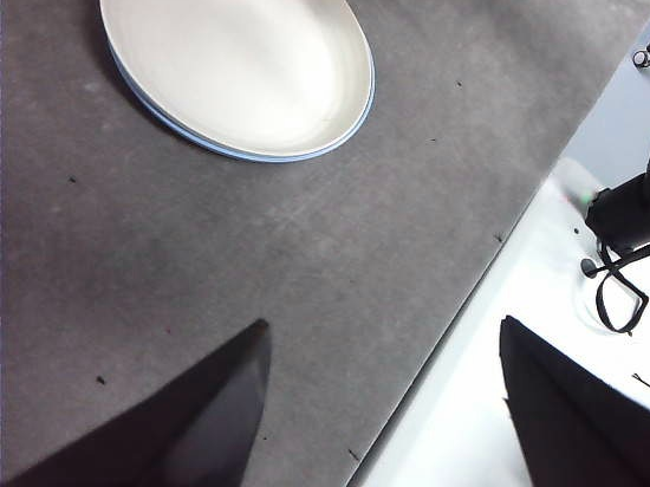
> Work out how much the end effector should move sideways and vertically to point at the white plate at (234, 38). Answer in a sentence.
12.1 cm left and 4.5 cm up should do it.
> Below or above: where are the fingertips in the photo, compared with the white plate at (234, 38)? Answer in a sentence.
The fingertips appear below the white plate at (234, 38) in the photo.
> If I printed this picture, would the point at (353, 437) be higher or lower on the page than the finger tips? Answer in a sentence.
The point at (353, 437) is lower in the picture.
